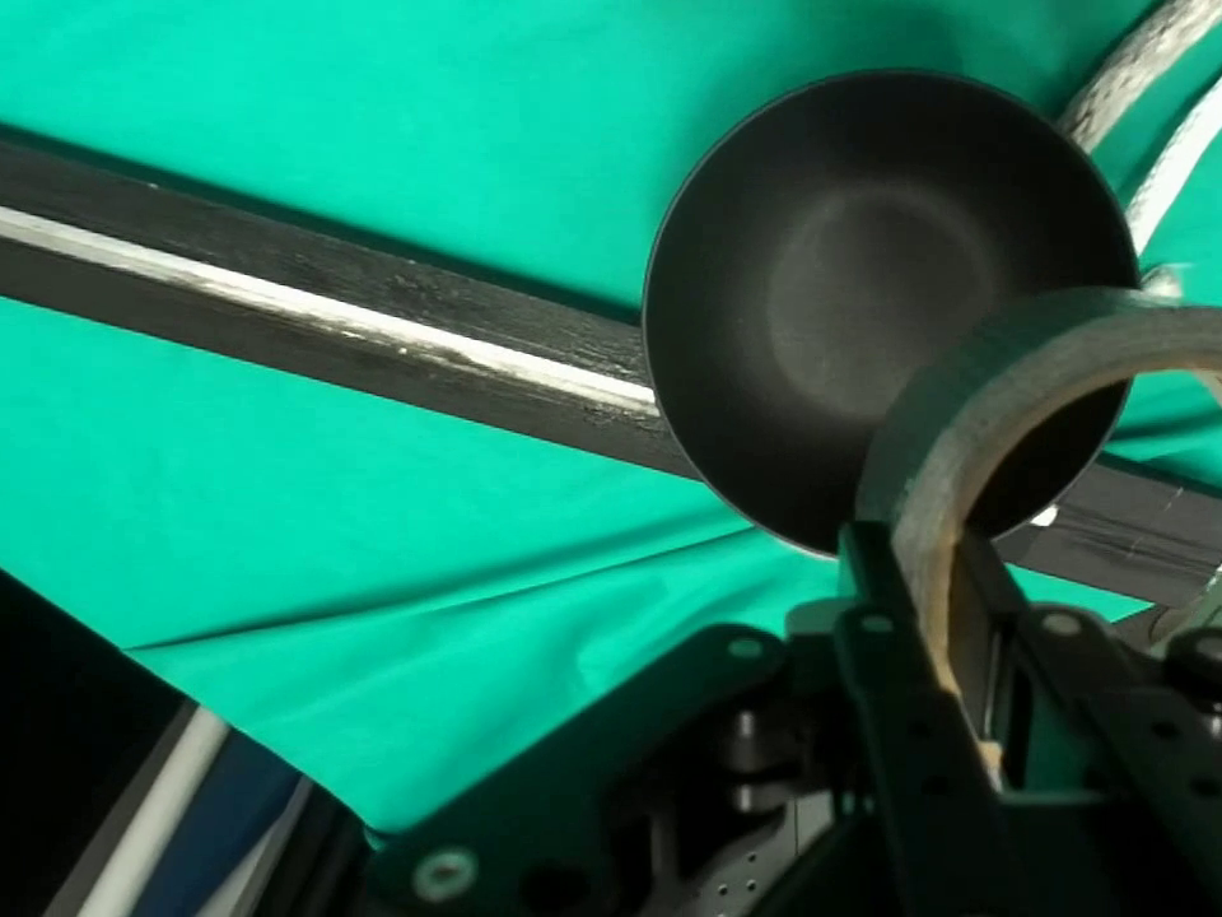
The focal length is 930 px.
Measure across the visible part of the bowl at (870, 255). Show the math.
Real size ~ 16.1 cm
Opposite edges: (675, 435), (1038, 114)
Size in pixels = sqrt((1038 - 675)**2 + (435 - 114)**2) = 485 px
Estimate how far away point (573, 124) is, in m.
0.343
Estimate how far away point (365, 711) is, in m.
0.545
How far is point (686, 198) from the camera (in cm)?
31.1
